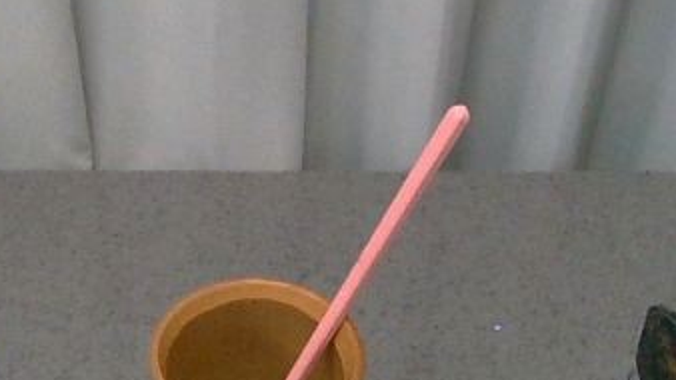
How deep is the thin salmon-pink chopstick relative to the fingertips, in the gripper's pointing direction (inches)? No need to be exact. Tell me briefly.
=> I'd say 7 inches.
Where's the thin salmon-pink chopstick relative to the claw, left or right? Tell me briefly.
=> Right.
